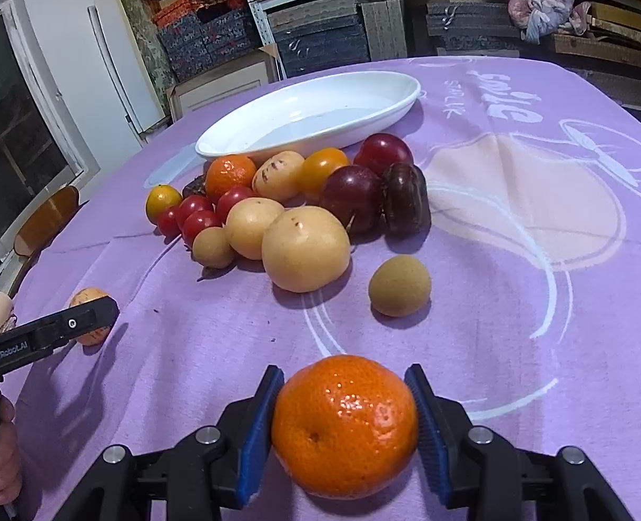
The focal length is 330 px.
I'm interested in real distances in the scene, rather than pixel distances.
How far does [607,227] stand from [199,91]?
167.1 centimetres

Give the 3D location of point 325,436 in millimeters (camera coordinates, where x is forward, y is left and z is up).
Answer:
(78, -1, -47)

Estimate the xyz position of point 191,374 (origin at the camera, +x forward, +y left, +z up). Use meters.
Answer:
(0.154, 0.069, -0.058)

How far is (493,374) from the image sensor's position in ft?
0.36

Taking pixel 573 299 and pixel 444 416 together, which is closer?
pixel 444 416

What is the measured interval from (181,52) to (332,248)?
181.9cm

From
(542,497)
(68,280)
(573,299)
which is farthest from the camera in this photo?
(68,280)

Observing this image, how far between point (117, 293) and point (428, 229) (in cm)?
24.5

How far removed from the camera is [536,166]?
0.20 metres

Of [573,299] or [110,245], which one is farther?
[110,245]

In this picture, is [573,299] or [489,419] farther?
[573,299]

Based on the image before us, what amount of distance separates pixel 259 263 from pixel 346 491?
0.15 m

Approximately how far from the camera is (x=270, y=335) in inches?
6.29

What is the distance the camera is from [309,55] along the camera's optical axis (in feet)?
4.09

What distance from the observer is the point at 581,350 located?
10.2 cm

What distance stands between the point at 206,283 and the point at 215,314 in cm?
3.3

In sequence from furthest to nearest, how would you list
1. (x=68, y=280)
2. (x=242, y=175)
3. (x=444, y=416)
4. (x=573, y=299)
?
(x=68, y=280), (x=242, y=175), (x=573, y=299), (x=444, y=416)

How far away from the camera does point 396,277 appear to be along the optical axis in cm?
13.6

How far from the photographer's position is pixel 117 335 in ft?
0.65

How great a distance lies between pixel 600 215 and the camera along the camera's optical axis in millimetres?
152

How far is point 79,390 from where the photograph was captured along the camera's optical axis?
0.560ft

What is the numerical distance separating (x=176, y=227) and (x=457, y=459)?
0.26m

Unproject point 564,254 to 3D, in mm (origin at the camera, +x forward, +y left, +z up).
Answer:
(140, -132, 7)
